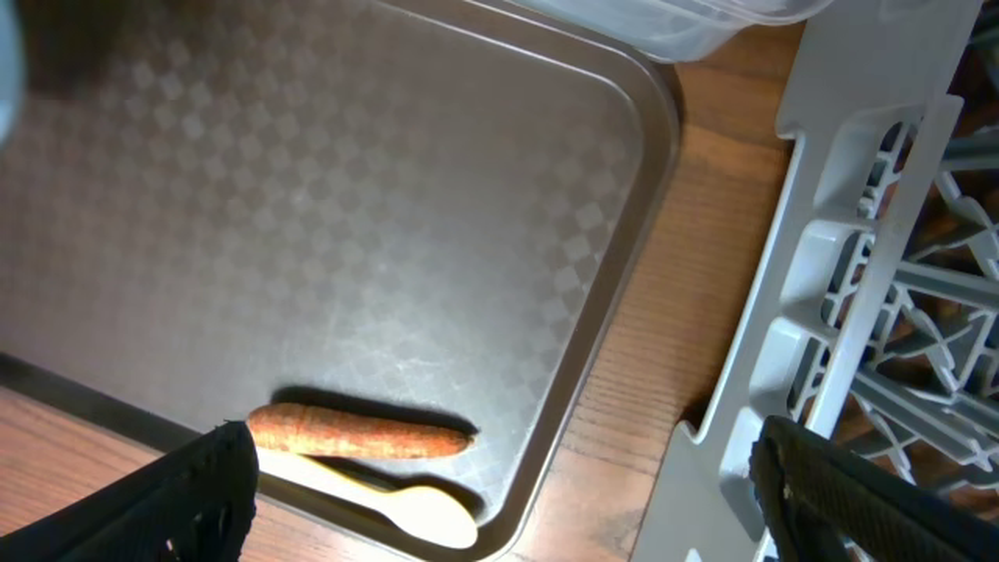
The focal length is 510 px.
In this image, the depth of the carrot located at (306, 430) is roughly 10.9 in.
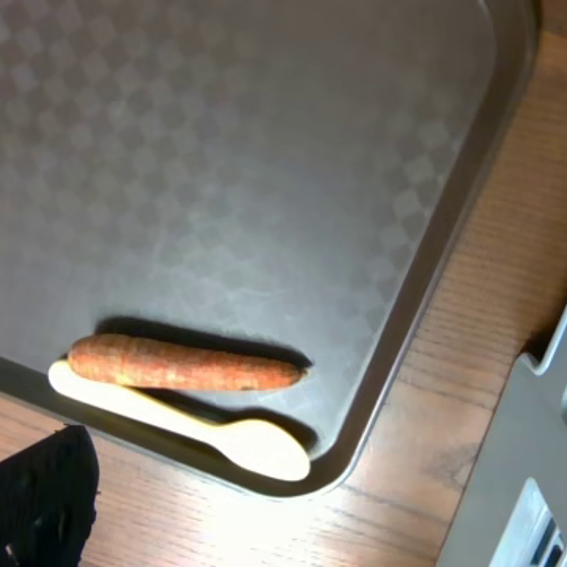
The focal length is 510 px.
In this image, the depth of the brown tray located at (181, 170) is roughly 10.3 in.
